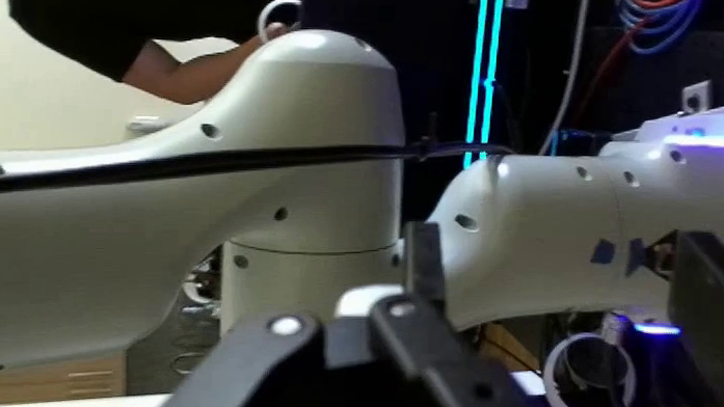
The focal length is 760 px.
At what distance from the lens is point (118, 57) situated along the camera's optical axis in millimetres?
1606

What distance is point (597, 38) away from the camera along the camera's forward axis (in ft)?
2.857

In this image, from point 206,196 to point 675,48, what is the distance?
0.527m

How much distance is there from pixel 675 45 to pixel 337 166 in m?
0.457

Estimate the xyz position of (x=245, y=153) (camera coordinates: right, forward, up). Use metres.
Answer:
(-0.061, 0.410, 0.027)

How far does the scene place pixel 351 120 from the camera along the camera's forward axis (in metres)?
0.439

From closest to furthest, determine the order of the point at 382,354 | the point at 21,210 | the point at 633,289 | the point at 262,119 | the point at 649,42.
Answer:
1. the point at 382,354
2. the point at 21,210
3. the point at 262,119
4. the point at 633,289
5. the point at 649,42

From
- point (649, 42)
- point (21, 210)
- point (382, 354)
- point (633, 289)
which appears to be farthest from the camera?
point (649, 42)

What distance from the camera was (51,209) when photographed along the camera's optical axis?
0.371 m

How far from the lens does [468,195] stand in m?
0.500

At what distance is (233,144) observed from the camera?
1.392 feet

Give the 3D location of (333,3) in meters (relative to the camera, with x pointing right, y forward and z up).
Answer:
(-0.033, 0.930, 0.244)

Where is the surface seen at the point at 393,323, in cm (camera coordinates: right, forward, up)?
(0.5, 11.8, -1.8)

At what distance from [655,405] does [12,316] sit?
1.779 feet

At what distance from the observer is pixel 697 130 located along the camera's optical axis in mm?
567

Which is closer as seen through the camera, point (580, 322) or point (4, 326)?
point (4, 326)

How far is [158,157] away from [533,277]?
23.8 centimetres

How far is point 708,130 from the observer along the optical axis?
59.1 cm

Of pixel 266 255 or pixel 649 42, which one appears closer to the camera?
pixel 266 255

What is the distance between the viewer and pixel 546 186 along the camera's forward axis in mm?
484

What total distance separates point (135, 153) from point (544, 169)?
0.837ft

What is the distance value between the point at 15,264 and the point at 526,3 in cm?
76.1

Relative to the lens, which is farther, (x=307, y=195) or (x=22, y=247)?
(x=307, y=195)
